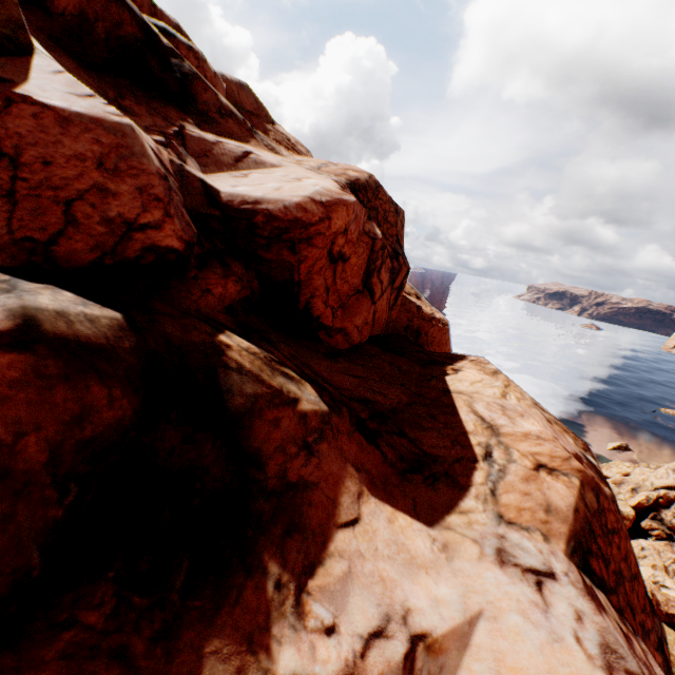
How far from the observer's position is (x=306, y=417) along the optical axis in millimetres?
7848

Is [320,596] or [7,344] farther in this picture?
[320,596]

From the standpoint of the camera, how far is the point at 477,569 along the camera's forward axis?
7000 millimetres

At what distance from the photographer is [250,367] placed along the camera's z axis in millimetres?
7656

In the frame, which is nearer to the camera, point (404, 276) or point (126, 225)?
point (126, 225)

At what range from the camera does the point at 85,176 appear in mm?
7449

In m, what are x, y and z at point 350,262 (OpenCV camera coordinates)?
(0.52, -2.97, 13.27)

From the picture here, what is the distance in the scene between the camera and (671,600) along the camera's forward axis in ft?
68.9

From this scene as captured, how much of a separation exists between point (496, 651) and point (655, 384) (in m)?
100

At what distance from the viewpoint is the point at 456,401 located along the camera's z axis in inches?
448

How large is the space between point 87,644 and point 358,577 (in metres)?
4.12

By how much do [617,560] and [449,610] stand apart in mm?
5522

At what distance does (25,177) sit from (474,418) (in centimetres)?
1285

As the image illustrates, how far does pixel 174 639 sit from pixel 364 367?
8756 millimetres

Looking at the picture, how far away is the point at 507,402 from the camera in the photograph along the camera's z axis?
1152 cm

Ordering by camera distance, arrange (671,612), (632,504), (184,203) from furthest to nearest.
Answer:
(632,504) → (671,612) → (184,203)

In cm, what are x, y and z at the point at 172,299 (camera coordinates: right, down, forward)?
(-398, -93, 813)

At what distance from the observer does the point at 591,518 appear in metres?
8.68

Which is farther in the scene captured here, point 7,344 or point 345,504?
point 345,504

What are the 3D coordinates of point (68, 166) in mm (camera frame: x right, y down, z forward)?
(-5835, -3711, 7309)

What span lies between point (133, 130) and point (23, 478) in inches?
300

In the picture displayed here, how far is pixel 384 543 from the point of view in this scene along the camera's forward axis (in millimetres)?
6965

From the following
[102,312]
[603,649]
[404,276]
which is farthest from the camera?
[404,276]
